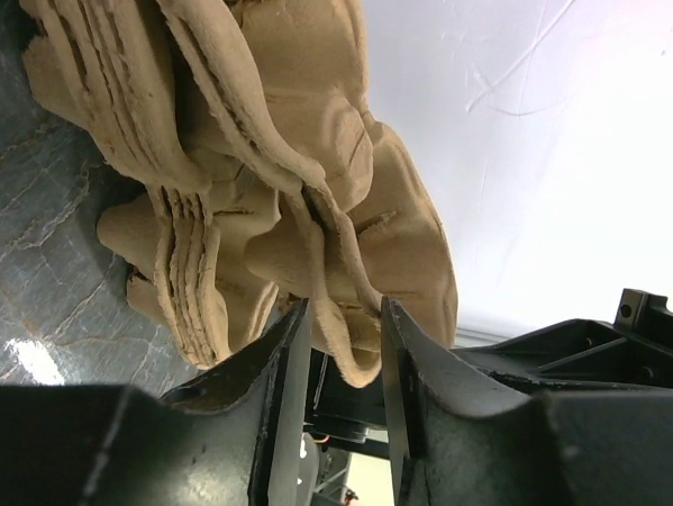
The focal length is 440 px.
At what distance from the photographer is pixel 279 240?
174 mm

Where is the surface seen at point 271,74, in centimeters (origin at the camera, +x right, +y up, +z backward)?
(-2.5, 6.8, -16.9)

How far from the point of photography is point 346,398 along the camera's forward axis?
35.8cm

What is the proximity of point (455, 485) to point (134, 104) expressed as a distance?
116 mm

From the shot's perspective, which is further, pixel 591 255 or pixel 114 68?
pixel 591 255

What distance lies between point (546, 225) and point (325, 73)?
1.737 feet

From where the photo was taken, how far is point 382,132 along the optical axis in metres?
0.20

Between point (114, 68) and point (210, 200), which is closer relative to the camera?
point (114, 68)

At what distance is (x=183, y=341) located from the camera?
0.637 ft

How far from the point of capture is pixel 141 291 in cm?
21.3

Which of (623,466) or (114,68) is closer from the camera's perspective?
(623,466)

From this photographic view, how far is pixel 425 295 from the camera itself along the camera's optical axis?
217 millimetres

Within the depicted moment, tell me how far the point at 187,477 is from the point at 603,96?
0.58 metres

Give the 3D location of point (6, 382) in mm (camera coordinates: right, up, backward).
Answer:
(-120, -47, -161)

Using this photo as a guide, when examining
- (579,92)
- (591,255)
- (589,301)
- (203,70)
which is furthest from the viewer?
(589,301)

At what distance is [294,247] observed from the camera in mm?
168

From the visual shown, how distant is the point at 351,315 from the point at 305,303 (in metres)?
0.04

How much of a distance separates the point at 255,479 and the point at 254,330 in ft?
0.51

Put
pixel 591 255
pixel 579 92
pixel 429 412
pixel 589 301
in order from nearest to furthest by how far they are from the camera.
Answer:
pixel 429 412, pixel 579 92, pixel 591 255, pixel 589 301

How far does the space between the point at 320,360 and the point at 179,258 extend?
9.44 inches

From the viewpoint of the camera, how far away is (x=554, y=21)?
17.91 inches

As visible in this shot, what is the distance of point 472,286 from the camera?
2.311 ft

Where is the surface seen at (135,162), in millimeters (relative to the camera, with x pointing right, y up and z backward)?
(-59, 27, -131)
